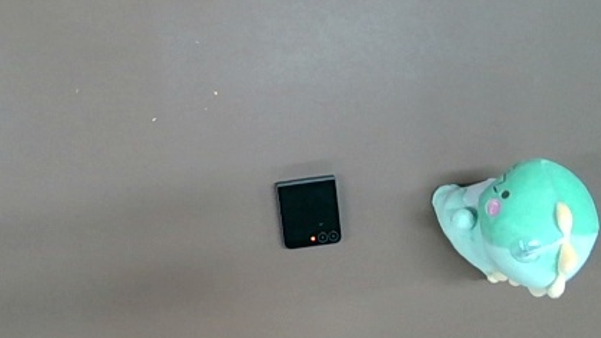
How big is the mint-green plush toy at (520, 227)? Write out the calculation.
Real span ≈ 12.7 cm
Edges: (504, 175), (541, 296)
Span in pixels = √((541 − 504)² + (296 − 175)²) = 127 px
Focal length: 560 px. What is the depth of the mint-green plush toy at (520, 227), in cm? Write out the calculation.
Distance = focal length × real span ÷ span in pixels = 560 × 12.7 ÷ 127 = 56.0 cm
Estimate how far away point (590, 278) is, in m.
0.69
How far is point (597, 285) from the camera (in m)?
0.69
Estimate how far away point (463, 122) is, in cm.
66.5
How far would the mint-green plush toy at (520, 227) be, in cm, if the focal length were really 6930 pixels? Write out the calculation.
Distance = focal length × real span ÷ span in pixels = 6930 × 12.7 ÷ 127 = 693.0 cm
